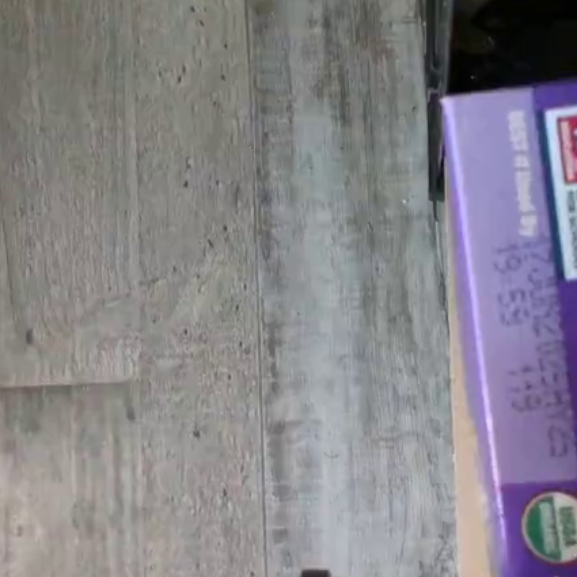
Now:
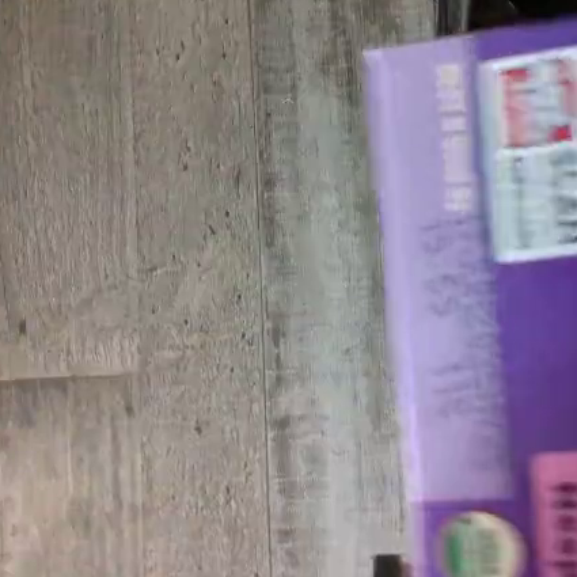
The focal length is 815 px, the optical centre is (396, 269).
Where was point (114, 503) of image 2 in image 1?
[116, 504]
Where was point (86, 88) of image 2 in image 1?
[91, 109]
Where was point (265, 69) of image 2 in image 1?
[262, 92]
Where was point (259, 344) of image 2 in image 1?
[256, 352]
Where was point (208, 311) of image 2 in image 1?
[207, 321]
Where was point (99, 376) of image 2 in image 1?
[103, 383]
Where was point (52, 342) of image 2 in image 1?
[57, 351]
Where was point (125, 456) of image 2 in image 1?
[127, 460]
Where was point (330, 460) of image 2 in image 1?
[323, 464]
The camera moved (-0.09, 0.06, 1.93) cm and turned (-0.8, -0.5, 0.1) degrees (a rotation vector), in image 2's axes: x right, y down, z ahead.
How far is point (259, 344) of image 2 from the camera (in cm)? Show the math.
Same point in image 1: (256, 352)
Lens distortion: small
Corrected for the turn = (256, 352) rotated by (0.8, 0.5, -0.1) degrees = (264, 341)
Shift in x = 264 − 259 = 5 px, too small to triangulate
Depth by eye ≈ 37.2 cm
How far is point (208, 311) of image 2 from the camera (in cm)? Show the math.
Same point in image 1: (207, 321)
Lens distortion: small
Corrected for the turn = (207, 321) rotated by (0.8, 0.5, -0.1) degrees = (215, 310)
Shift in x = 215 − 208 = 7 px, too small to triangulate
Depth by eye ≈ 37.3 cm
